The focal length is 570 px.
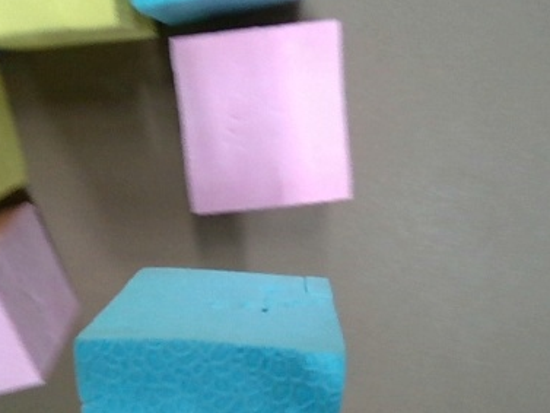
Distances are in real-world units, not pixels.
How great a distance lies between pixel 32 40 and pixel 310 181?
121mm

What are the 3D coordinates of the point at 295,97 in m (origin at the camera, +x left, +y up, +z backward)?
(-0.007, 0.038, -0.199)

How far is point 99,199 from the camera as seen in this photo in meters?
0.268

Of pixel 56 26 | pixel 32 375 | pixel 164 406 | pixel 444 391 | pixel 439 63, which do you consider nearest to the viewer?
pixel 164 406

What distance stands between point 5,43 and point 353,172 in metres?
0.157

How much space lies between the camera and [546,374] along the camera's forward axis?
0.935 feet

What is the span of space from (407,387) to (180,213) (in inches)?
5.75

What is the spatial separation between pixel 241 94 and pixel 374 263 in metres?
0.116

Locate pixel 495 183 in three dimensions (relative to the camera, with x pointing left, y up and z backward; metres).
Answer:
(-0.101, 0.010, -0.264)

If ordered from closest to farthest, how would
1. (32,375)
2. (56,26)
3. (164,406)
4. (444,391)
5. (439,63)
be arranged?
(164,406)
(56,26)
(32,375)
(439,63)
(444,391)

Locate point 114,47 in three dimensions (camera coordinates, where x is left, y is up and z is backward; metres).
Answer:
(0.072, 0.070, -0.253)

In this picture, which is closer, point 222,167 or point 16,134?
point 222,167

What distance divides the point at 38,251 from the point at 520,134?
0.744 ft

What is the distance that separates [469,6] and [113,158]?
17.1 cm

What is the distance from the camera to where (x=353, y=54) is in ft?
0.828

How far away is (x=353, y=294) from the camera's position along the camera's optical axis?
0.909ft

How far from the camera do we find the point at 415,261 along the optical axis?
0.273 metres

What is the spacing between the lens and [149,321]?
126mm

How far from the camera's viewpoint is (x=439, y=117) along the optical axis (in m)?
0.258

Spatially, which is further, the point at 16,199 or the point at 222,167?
the point at 16,199

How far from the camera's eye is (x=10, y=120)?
10.12 inches

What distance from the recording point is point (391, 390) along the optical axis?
289 millimetres

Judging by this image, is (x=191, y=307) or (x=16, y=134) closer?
(x=191, y=307)
